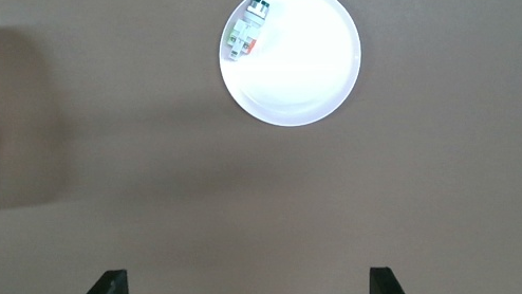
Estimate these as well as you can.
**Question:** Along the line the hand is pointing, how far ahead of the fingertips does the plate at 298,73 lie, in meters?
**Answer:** About 0.402 meters.

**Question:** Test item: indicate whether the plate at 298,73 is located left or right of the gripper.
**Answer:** Right.

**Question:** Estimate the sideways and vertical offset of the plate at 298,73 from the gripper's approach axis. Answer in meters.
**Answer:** Right by 0.045 meters / up by 0.087 meters.

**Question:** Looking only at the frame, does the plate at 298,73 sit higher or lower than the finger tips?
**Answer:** Higher.

